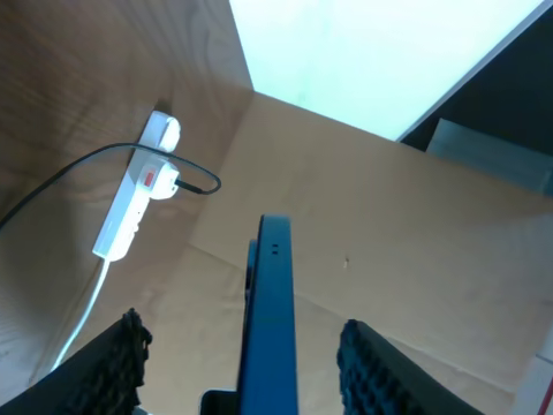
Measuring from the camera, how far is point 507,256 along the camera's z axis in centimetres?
81.5

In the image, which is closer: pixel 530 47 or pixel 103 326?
pixel 530 47

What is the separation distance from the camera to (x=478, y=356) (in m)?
0.80

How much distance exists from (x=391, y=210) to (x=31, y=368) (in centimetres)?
71.8

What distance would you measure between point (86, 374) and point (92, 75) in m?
0.34

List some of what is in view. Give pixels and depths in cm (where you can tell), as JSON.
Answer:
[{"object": "phone", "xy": [269, 301]}, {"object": "white adapter", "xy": [164, 179], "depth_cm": 45.5}]

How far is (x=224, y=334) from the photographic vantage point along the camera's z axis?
84.2 centimetres

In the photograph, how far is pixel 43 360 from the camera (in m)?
0.45

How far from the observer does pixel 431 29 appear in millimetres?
467

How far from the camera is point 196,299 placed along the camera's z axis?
853mm

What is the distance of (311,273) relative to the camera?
847 millimetres

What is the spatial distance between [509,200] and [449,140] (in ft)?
0.57

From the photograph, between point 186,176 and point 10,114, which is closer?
point 10,114

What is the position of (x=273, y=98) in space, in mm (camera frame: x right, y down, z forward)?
(-9, -265, 916)

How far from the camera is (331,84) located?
0.72 m

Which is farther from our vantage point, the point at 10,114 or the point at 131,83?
the point at 131,83

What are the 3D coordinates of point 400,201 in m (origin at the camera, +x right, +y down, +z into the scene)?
(0.270, -0.014, 0.850)

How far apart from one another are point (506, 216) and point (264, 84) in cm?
59.3
